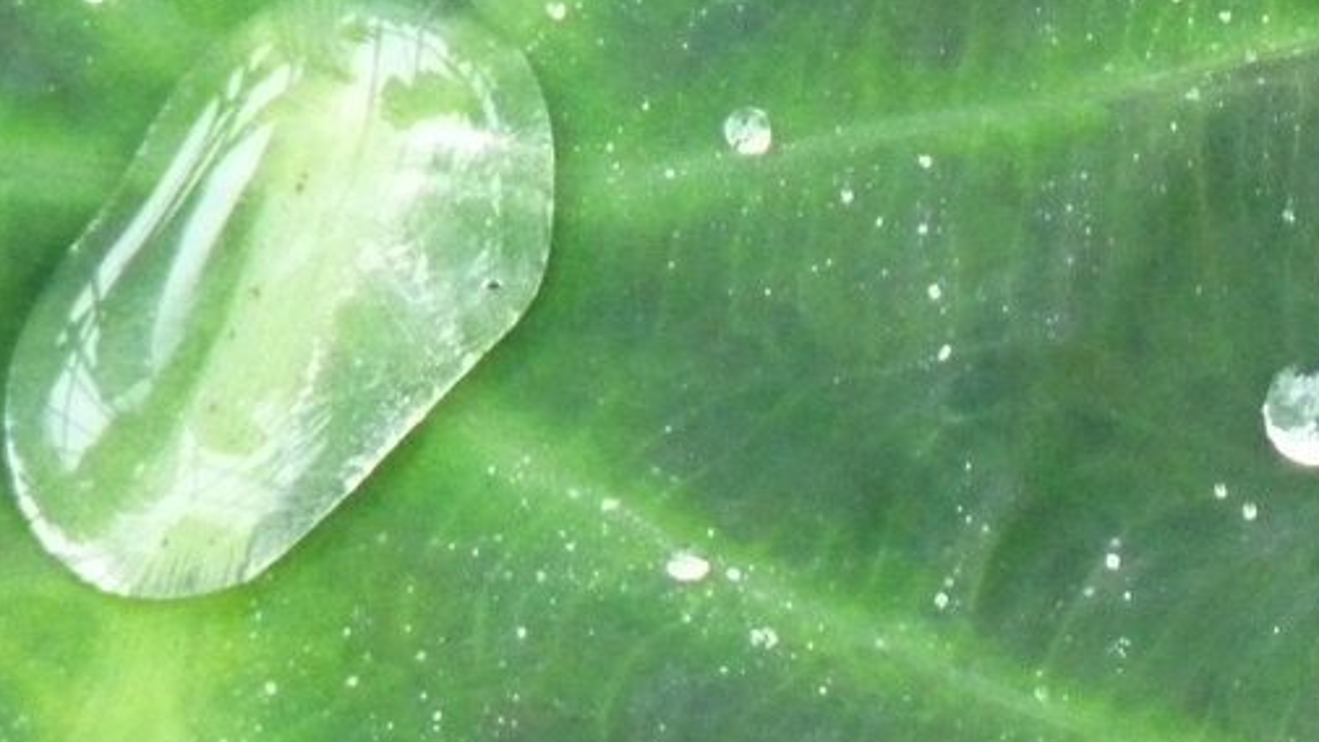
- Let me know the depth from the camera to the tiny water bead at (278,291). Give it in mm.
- 181 millimeters.
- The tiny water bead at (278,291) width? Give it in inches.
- 0.6 inches.
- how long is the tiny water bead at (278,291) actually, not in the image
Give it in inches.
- 1.0 inches.
